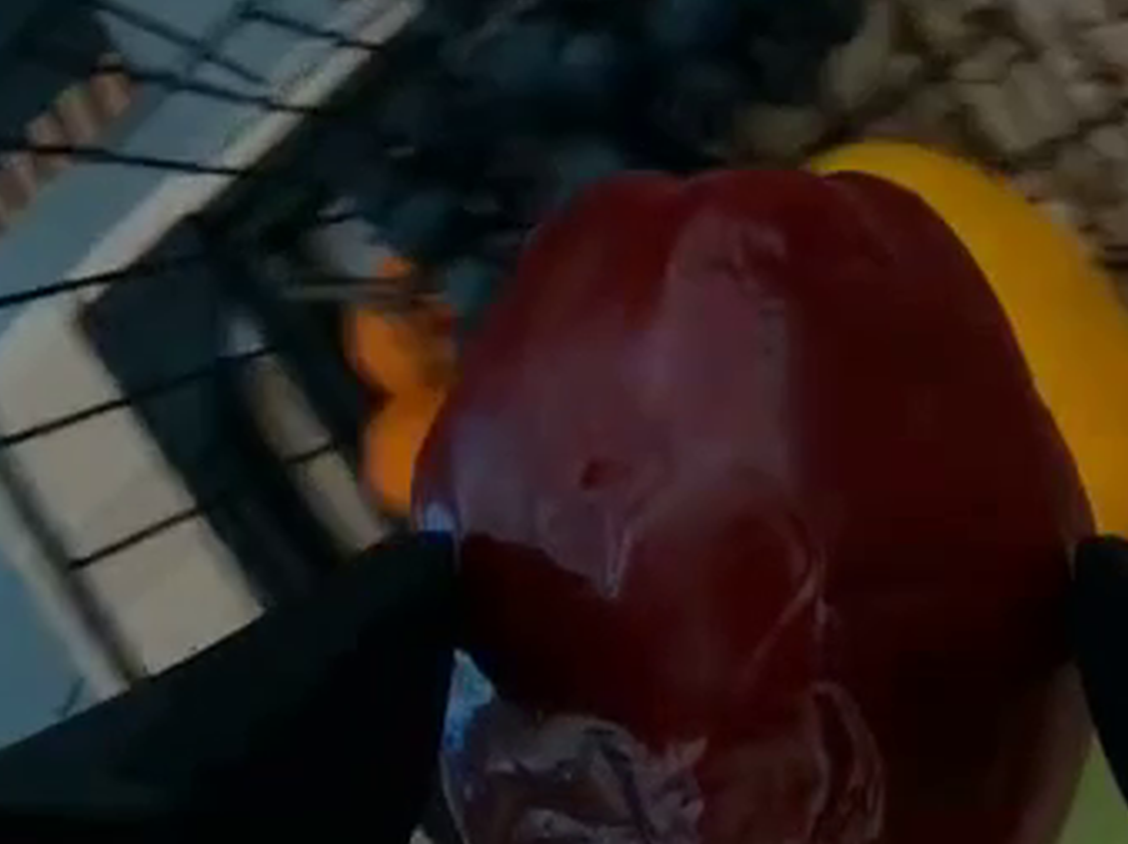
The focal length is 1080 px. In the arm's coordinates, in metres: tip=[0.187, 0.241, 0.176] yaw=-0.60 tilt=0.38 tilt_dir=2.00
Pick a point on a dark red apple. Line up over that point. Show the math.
Dark red apple: at (749, 482)
Where the gripper would land: (784, 594)
Gap right in the image: about 0.002 m
Gap up in the image: about 0.017 m
Image right, in the arm's axes = (cos(yaw), sin(yaw)) = (cos(-0.60), sin(-0.60)) = (0.825, -0.565)
Image up, in the arm's axes = (-sin(yaw), cos(yaw)) = (0.565, 0.825)
Move = gap right * image right + gap up * image up = 0.002 * (0.825, -0.565) + 0.017 * (0.565, 0.825) = (0.011, 0.013) m
Target = tip + move = (0.187, 0.241) + (0.011, 0.013) = (0.198, 0.254) m
Length of the move = sqrt(0.011^2 + 0.013^2) = 0.017 m
Already lined up (within 0.02 m)? 0.017 < 0.02, so yes
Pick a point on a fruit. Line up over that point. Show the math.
Fruit: at (1102, 381)
Where the gripper would land: (784, 594)
Gap right in the image: about 0.035 m
Gap up in the image: about 0.008 m
Image right, in the arm's axes = (cos(yaw), sin(yaw)) = (cos(-0.60), sin(-0.60)) = (0.825, -0.565)
Image up, in the arm's axes = (-sin(yaw), cos(yaw)) = (0.565, 0.825)
Move = gap right * image right + gap up * image up = 0.035 * (0.825, -0.565) + 0.008 * (0.565, 0.825) = (0.033, -0.013) m
Target = tip + move = (0.187, 0.241) + (0.033, -0.013) = (0.220, 0.228) m
Length of the move = sqrt(0.033^2 + (-0.013)^2) = 0.035 m
Already lined up (within 0.02 m)? 0.035 >= 0.02, so no
